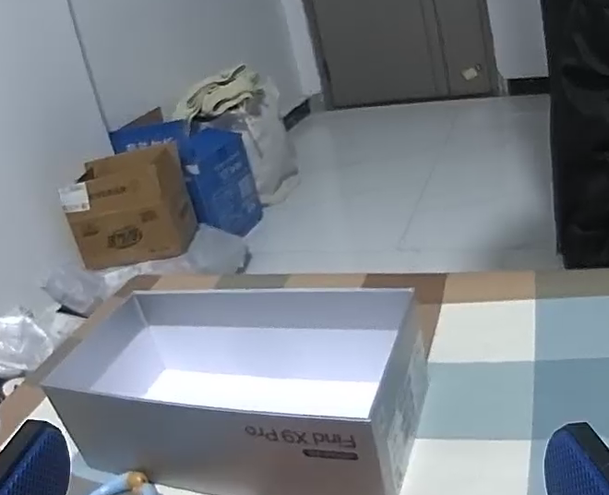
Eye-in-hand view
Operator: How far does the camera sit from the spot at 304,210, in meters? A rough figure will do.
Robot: 1.69 m.
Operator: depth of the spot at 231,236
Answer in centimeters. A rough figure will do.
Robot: 141 cm.
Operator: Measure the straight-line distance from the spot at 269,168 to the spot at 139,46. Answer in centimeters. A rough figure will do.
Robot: 55 cm.
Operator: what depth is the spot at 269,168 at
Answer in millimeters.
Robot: 1750 mm.
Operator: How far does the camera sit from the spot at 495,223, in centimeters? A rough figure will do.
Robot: 136 cm.
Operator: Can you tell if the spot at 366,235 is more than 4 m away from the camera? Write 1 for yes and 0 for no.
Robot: 0
